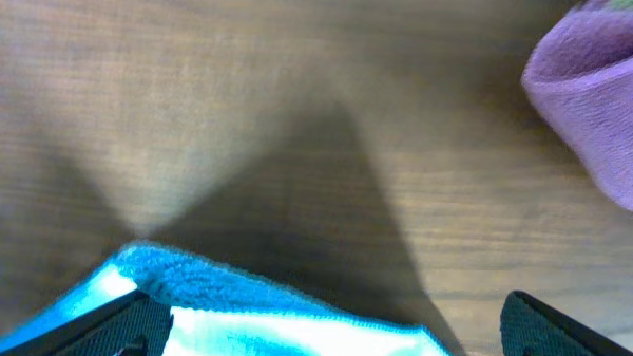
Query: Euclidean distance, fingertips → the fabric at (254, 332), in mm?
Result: That's about 122 mm.
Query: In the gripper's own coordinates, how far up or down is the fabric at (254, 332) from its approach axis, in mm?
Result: Go 86 mm down.
